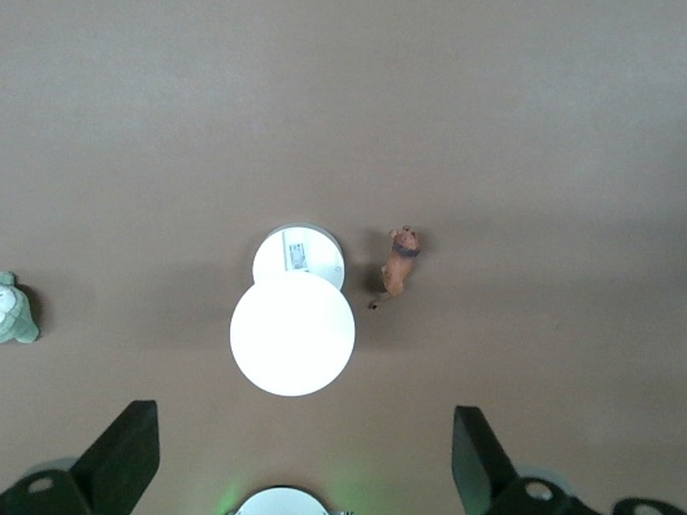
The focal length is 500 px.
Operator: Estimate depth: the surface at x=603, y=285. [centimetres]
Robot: Roughly 69.9 centimetres from the viewpoint.
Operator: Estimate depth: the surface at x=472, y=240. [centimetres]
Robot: Roughly 67.7 centimetres from the viewpoint.
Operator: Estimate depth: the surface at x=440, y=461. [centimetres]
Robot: Roughly 75.4 centimetres from the viewpoint.
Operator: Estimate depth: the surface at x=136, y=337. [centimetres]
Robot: Roughly 69.2 centimetres from the viewpoint.
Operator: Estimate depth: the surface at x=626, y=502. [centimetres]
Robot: Roughly 10.3 centimetres from the viewpoint.
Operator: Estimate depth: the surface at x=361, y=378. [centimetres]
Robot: Roughly 71.8 centimetres from the viewpoint.
